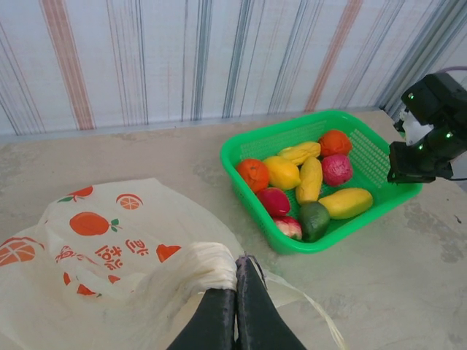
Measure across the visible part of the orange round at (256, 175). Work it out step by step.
Real span ≈ 6.8 cm
Edge pixels: (244, 160), (266, 187)
Span in the image = √((266 - 244)² + (187 - 160)²) = 35 px
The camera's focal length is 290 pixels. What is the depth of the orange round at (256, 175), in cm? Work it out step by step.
Distance from the camera = focal length × real span / span in the image = 290 × 6.8 / 35 = 56.3 cm
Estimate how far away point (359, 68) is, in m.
0.802
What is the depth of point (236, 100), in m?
0.751
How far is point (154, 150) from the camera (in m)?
0.635
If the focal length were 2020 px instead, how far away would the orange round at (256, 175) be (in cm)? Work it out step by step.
Distance from the camera = focal length × real span / span in the image = 2020 × 6.8 / 35 = 392.5 cm
